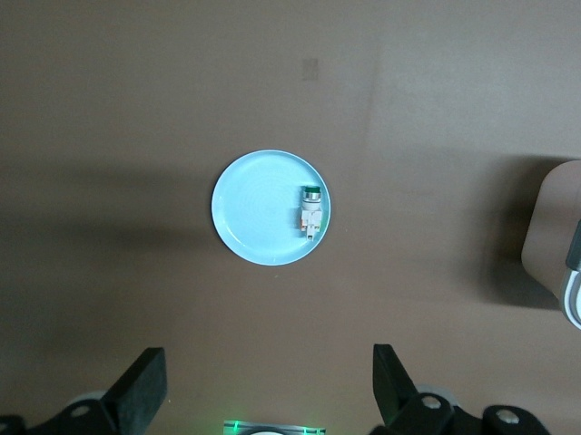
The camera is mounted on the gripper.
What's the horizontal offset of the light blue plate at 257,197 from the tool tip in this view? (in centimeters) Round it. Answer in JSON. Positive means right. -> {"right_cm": -5}
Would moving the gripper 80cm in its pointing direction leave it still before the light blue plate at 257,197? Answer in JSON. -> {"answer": false}
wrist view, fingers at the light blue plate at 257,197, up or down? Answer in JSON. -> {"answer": "up"}
